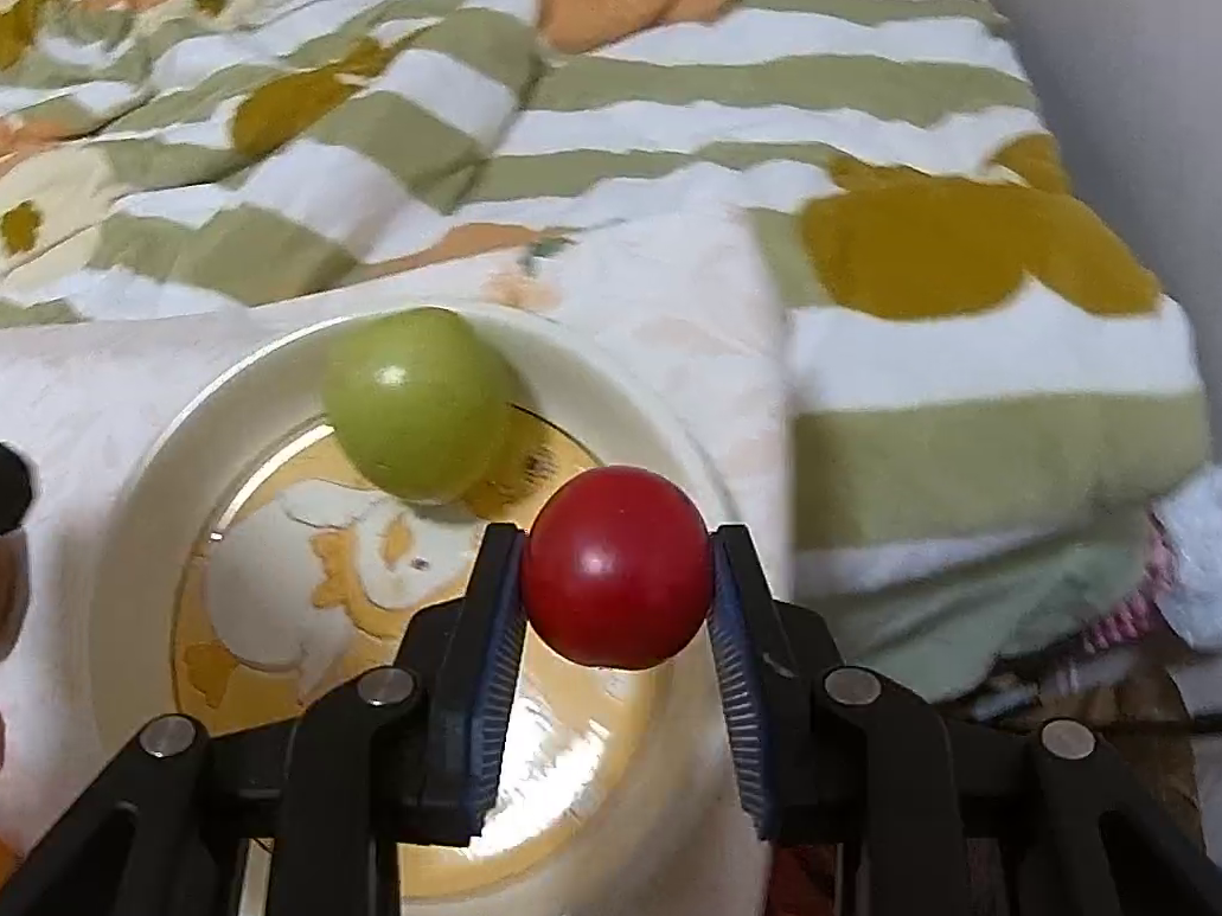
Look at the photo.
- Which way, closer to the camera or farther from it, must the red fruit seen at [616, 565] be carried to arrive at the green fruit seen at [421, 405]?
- Farther.
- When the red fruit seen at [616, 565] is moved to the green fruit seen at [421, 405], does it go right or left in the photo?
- Left.
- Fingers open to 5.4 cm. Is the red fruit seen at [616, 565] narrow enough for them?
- Yes.
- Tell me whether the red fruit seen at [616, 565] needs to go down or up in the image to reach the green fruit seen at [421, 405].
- Up.
